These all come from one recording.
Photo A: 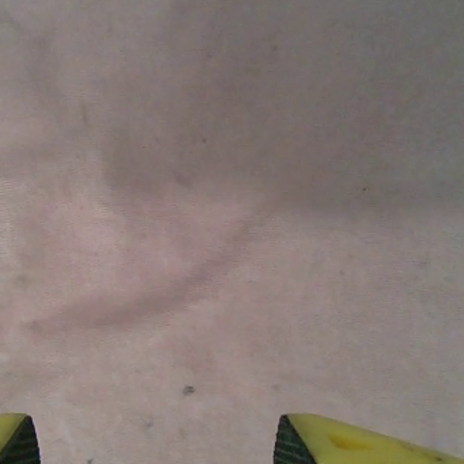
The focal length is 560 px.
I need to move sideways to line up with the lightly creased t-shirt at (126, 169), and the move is 0.009m left.
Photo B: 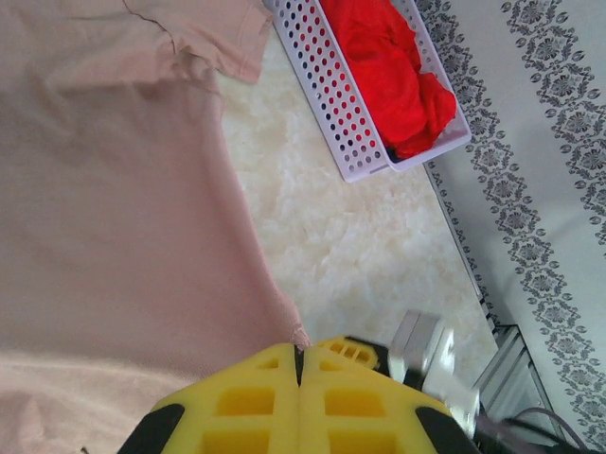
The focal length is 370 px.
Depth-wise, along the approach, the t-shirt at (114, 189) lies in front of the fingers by 0.234m.
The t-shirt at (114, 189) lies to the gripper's left.
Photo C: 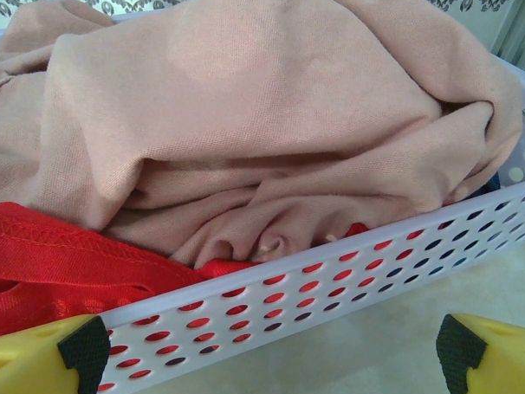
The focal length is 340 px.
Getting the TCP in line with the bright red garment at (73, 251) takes 0.062m left and 0.013m up.
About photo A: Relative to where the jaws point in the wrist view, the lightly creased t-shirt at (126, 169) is 0.014m up.
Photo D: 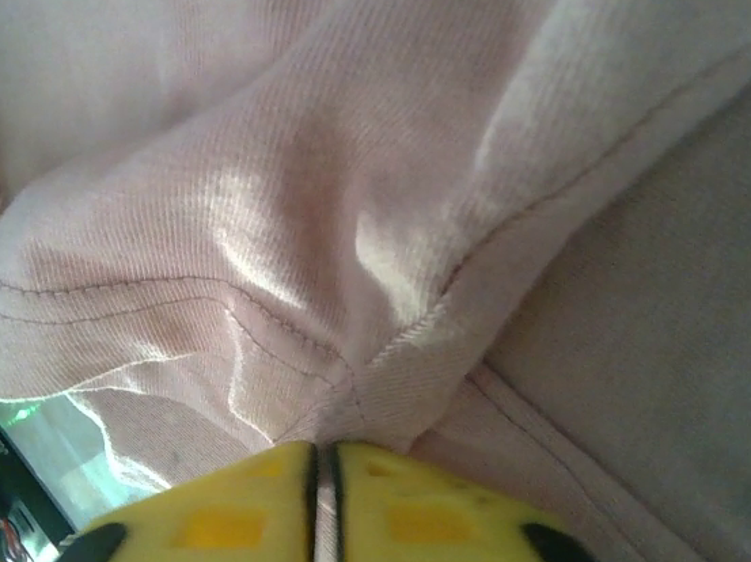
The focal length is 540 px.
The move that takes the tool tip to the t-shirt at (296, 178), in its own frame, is 0.005m left, 0.050m up and 0.008m forward.
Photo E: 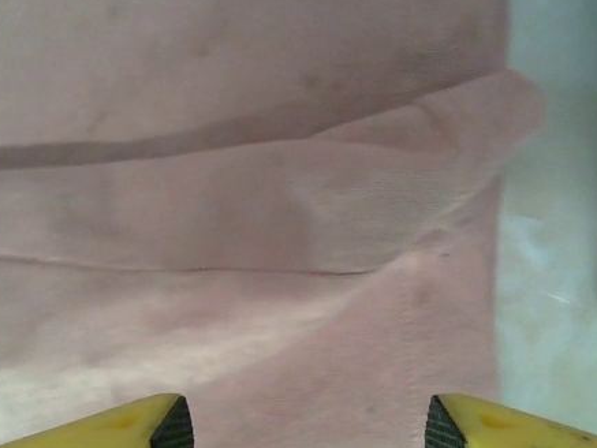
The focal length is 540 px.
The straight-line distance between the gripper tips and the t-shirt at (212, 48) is 0.102m.
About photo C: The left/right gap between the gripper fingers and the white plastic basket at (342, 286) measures 0.030m right.
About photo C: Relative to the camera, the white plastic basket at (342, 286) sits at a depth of 0.147m.
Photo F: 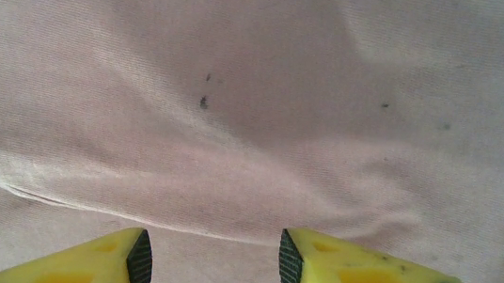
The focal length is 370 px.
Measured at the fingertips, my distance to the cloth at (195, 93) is 0.056m.
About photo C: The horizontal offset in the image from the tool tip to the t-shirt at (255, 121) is 0.006m left.
